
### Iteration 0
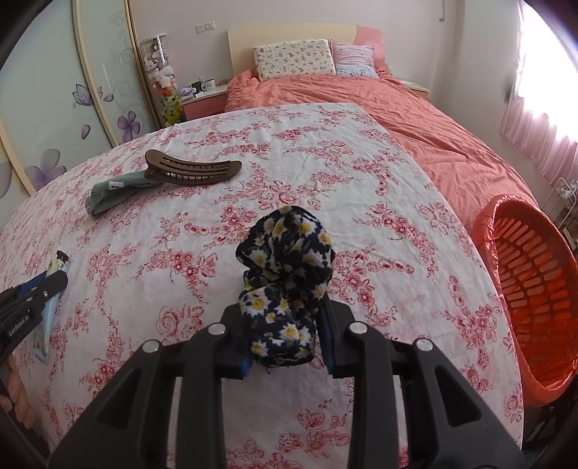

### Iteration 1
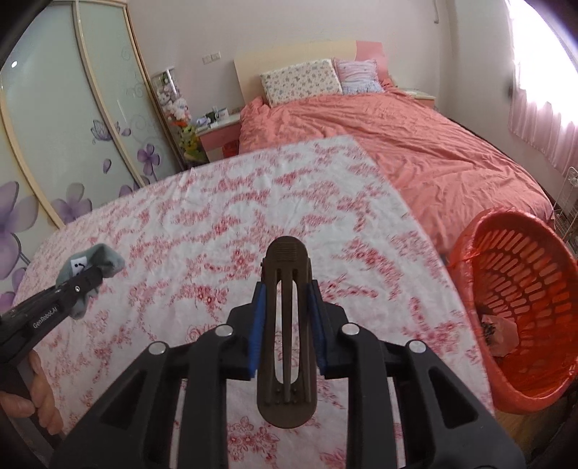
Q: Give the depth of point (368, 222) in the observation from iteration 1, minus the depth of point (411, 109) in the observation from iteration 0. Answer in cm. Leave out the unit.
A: -80.4
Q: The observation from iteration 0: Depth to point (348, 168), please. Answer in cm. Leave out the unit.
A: 20.4
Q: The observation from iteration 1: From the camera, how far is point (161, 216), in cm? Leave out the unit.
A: 32.1
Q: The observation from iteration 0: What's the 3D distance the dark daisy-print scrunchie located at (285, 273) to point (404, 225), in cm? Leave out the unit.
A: 11.4
